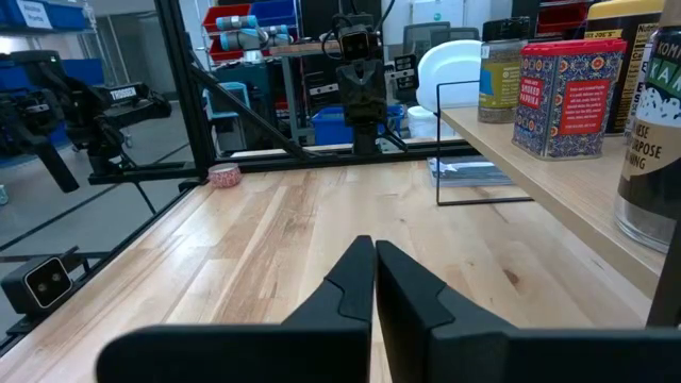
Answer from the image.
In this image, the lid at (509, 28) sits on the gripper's right.
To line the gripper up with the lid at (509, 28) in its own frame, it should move 15.6 cm to the right and 9.1 cm up.
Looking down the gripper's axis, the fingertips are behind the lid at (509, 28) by 28.4 cm.
